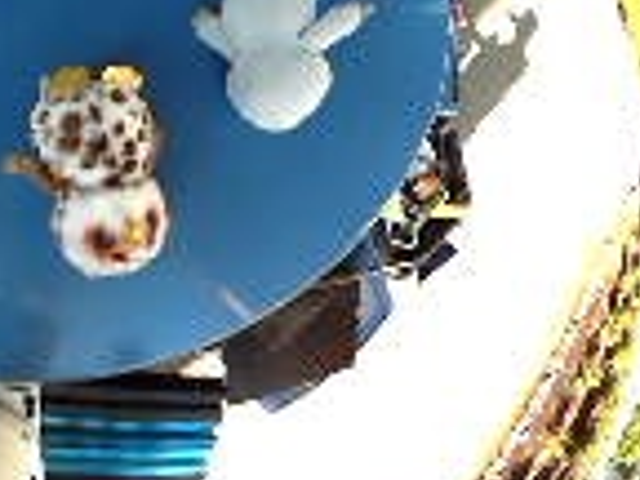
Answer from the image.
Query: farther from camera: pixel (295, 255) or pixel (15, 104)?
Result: pixel (295, 255)
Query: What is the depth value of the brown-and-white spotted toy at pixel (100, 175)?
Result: 18.5 cm
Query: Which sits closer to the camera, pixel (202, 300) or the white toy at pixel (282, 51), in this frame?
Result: the white toy at pixel (282, 51)
